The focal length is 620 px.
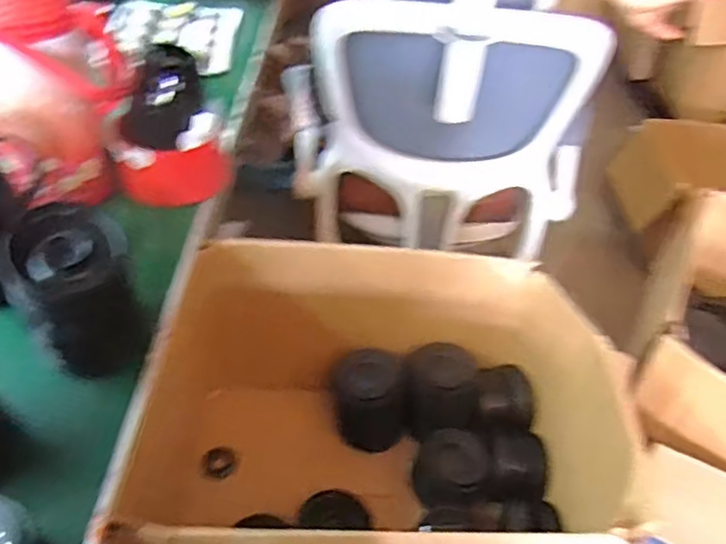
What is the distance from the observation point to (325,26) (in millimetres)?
1089

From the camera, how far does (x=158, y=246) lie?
117.4 centimetres

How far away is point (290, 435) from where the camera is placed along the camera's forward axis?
3.779 ft

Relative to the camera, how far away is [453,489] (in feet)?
3.35

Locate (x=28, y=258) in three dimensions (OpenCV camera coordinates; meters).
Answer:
(-0.377, -0.015, 0.705)

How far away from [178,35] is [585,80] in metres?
0.97

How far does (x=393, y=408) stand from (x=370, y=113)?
0.57m

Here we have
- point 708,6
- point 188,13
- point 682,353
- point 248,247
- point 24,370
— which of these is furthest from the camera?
point 708,6

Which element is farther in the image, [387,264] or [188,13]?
[188,13]

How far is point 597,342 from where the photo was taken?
3.014 feet

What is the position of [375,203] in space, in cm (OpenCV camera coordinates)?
(2.7, -15.3, 139.2)

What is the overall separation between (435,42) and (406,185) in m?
0.36

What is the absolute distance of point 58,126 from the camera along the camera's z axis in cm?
94.0

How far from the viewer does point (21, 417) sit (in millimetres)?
707

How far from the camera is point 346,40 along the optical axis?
3.599 ft

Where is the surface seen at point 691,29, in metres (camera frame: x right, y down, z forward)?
(1.244, -0.916, 2.355)

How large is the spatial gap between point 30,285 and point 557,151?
109.0 cm

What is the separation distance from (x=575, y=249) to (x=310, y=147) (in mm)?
1315

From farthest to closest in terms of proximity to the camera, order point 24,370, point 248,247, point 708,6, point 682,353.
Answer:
1. point 708,6
2. point 248,247
3. point 682,353
4. point 24,370

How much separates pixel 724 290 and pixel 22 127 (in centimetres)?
143.6

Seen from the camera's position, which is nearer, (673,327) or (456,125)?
(673,327)

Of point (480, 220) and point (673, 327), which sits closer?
point (673, 327)

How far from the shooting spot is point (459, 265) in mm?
1119
